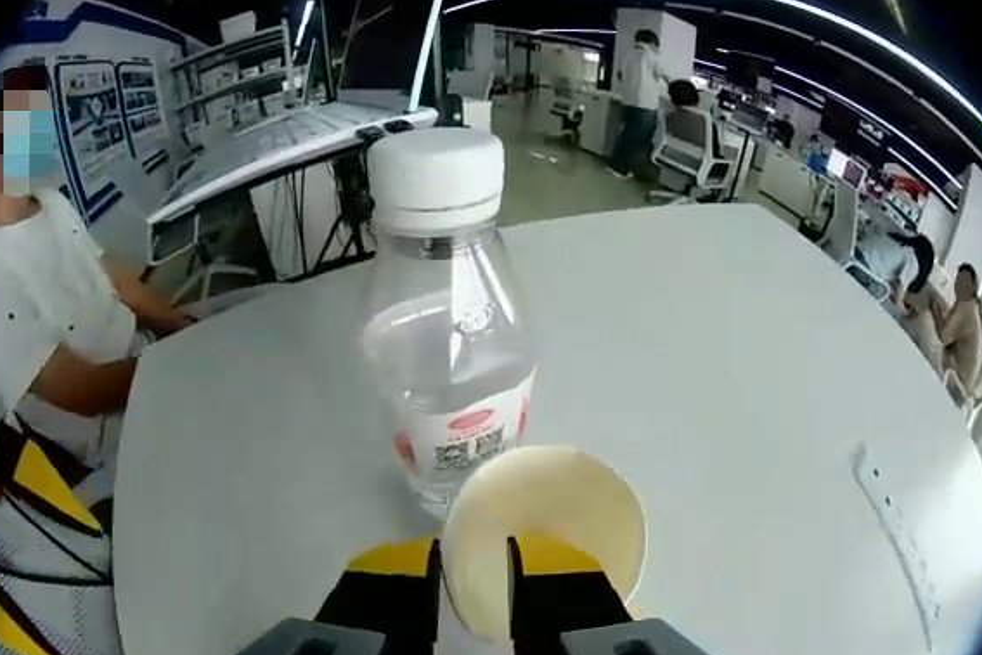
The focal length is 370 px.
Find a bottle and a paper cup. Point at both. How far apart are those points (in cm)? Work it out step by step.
Bottle: at (449, 349), depth ≈ 9.2 cm
Paper cup: at (556, 489), depth ≈ 12.5 cm
Gap in the image plane ≈ 6.1 cm
Depth gap = 12.5 - 9.2 = 3.3 cm
Total distance = √(gap in the image plane² + depth gap²) = √(6.1² + 3.3²) = 6.9 cm
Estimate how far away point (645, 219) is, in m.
0.445
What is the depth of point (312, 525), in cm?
18.0
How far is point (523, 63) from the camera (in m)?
3.405
